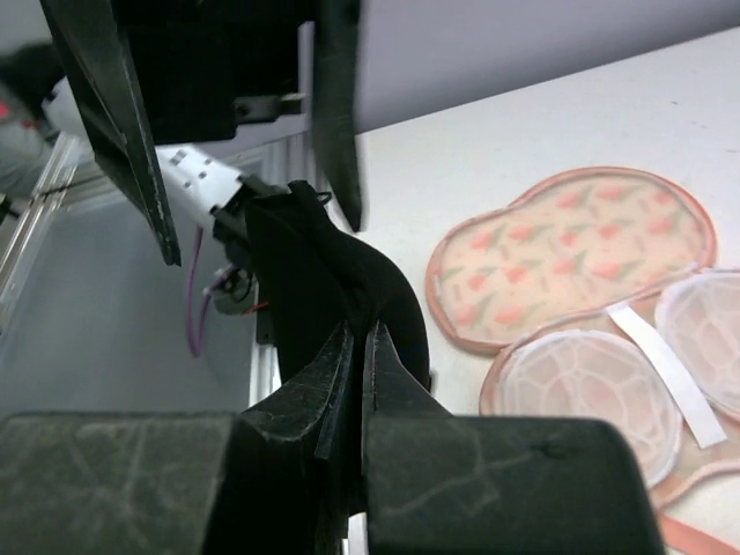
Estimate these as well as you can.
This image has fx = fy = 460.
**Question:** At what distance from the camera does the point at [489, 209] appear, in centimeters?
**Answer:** 58.5 centimeters.

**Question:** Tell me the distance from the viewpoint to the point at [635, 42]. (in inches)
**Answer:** 28.1 inches.

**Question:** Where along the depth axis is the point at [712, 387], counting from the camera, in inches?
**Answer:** 15.8 inches.

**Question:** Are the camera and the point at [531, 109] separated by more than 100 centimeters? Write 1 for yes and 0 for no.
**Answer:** 0

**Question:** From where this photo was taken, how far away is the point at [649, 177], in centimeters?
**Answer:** 54.8 centimeters.

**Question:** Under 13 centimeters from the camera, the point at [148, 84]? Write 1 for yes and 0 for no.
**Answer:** 0

